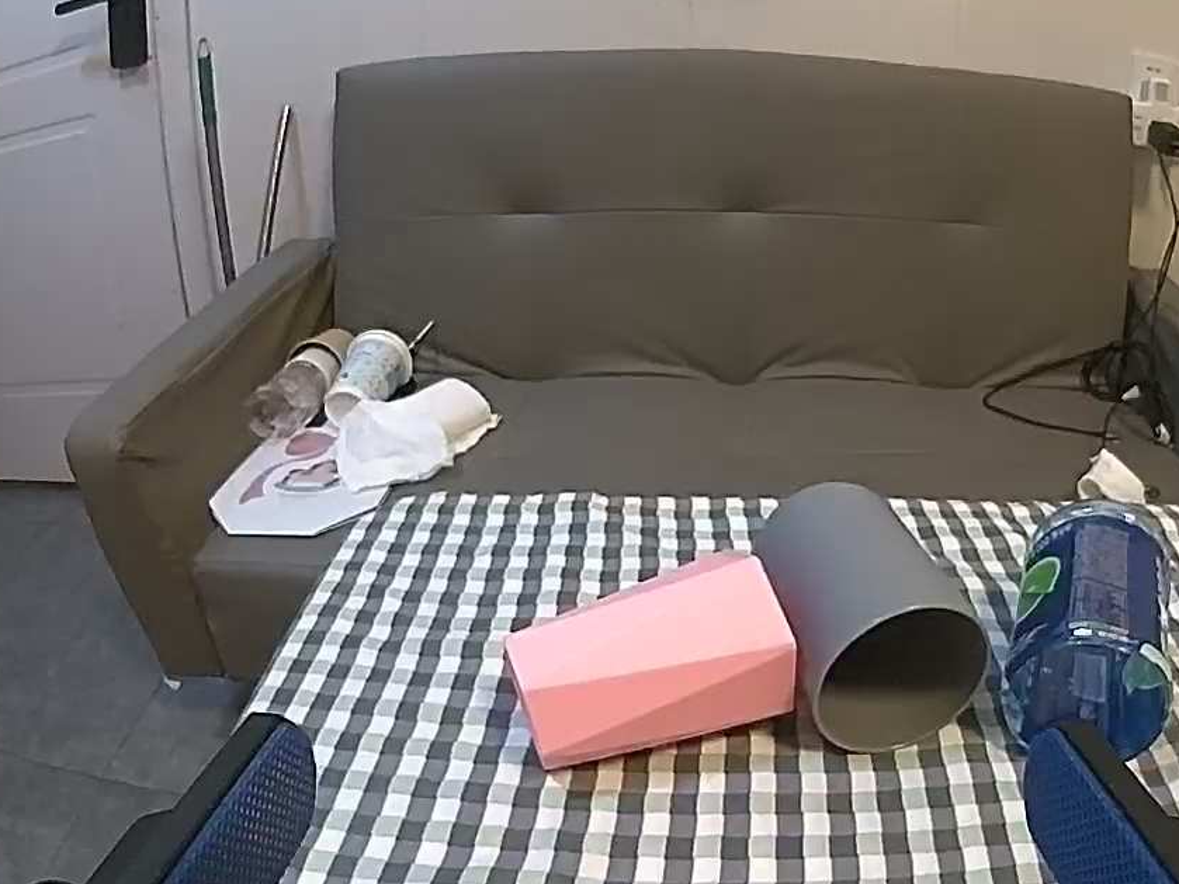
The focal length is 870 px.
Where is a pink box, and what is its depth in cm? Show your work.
Pixel: (687, 654)
Edges: (523, 702), (788, 623)
Size in pixels = sqrt((788 - 523)^2 + (702 - 623)^2) = 277 px
Real size ≈ 9.6 cm
Depth = focal length * real size / size in pixels = 870 * 9.6 / 277 = 30.2 cm
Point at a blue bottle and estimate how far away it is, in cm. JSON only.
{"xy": [1093, 590], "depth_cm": 29.8}
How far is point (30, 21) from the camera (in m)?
1.06
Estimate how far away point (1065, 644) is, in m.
0.28
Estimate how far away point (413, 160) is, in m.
1.11
